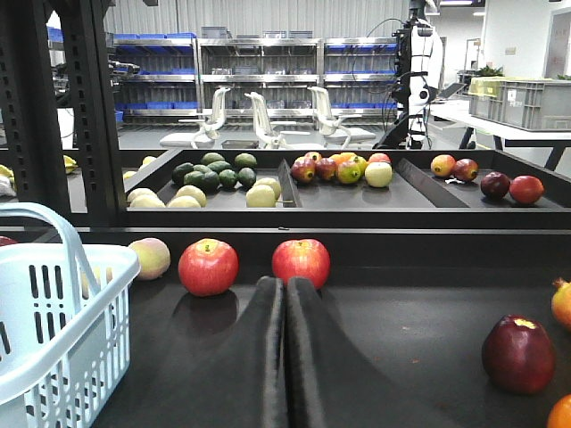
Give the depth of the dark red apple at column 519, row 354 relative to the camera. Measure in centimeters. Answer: From where the picture was taken, the dark red apple at column 519, row 354 is about 49.3 cm away.
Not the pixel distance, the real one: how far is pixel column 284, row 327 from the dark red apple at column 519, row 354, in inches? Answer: The distance of pixel column 284, row 327 from the dark red apple at column 519, row 354 is about 19.2 in.
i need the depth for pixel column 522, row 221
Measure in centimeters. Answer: Looking through the camera, pixel column 522, row 221 is about 94.2 cm away.
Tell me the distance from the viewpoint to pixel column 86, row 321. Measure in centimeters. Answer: Pixel column 86, row 321 is at a depth of 41.1 cm.
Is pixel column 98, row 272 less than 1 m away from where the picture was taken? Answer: yes
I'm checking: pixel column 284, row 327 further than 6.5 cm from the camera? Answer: yes
